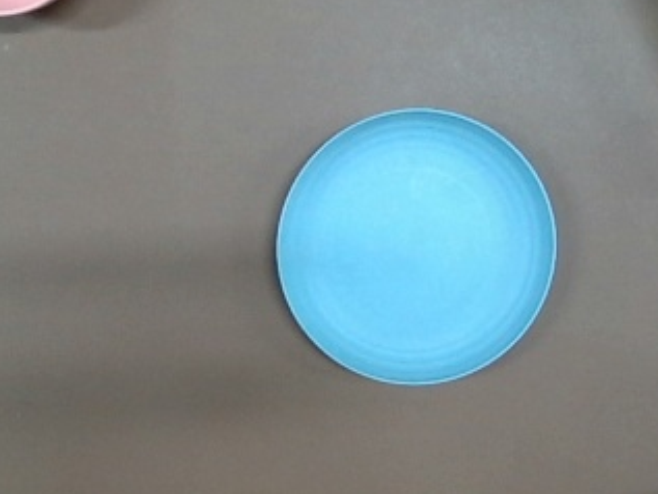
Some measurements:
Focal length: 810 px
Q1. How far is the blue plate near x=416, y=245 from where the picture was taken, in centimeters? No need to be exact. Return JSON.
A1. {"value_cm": 59}

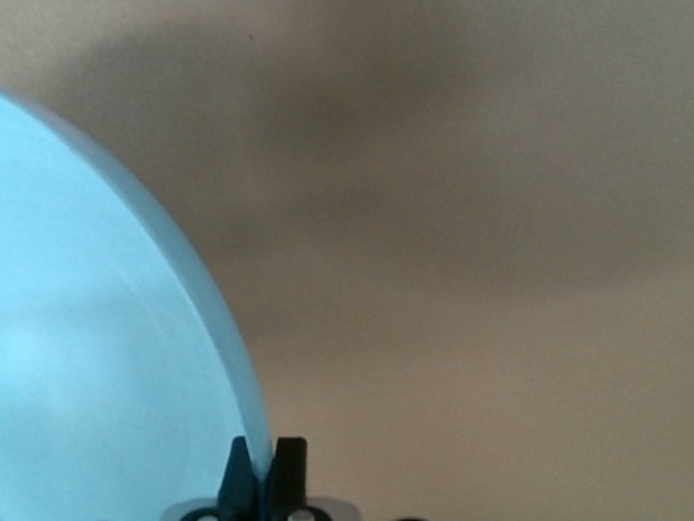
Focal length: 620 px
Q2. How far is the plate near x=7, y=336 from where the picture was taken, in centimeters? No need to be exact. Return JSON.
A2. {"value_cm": 19}

